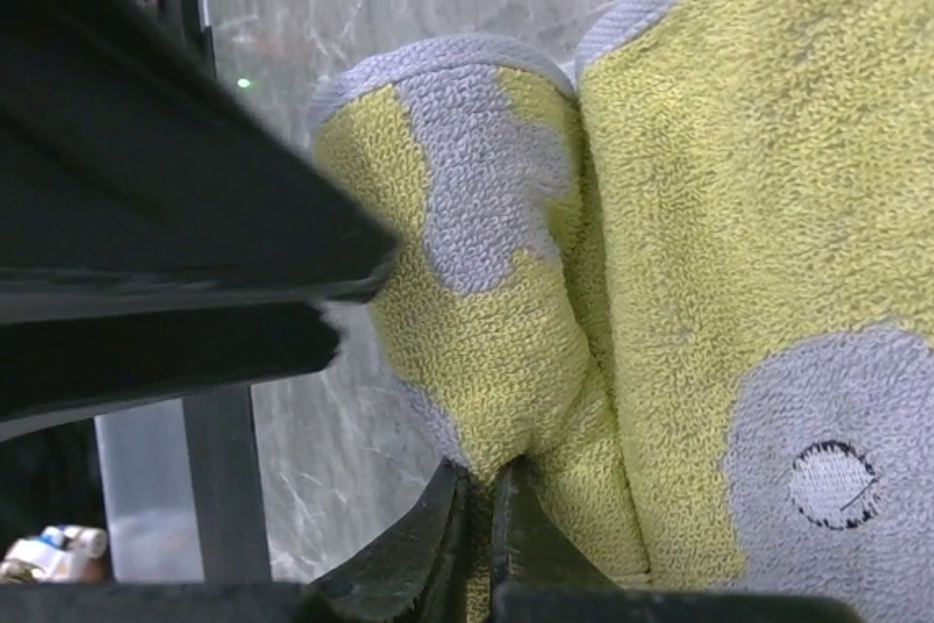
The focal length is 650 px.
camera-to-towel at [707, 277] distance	12.3 centimeters.
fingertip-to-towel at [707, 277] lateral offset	4.3 centimeters to the right.
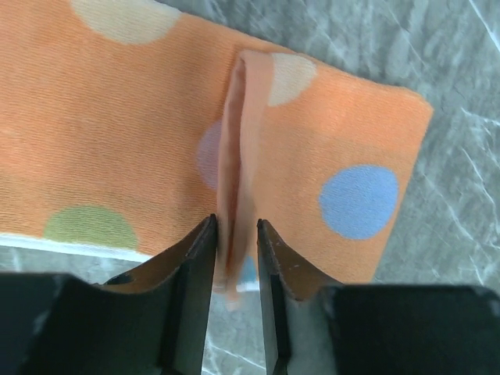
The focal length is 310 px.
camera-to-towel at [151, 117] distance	14.6 centimeters.
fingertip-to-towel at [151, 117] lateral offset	4.1 centimeters to the left.
